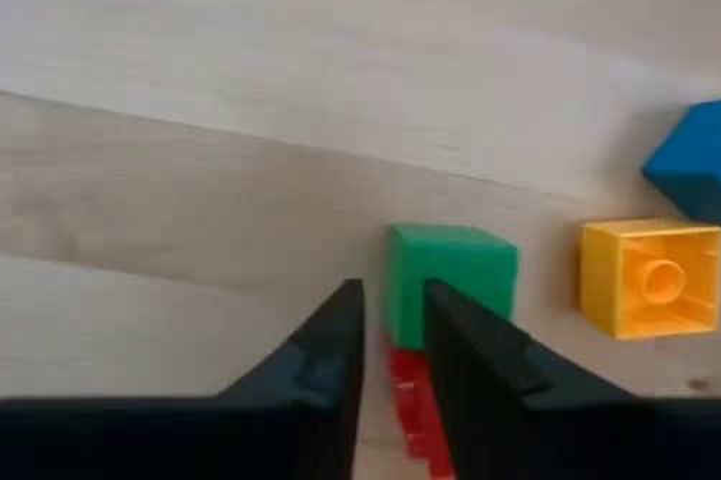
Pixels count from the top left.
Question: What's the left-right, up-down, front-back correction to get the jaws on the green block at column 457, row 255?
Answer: Shift 1.3 centimetres to the right, 0.9 centimetres up and 0.5 centimetres forward.

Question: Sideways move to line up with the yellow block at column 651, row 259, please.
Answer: Best guess: 7.6 centimetres to the right.

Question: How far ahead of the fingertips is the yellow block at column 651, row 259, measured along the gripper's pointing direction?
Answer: Still 2.8 centimetres.

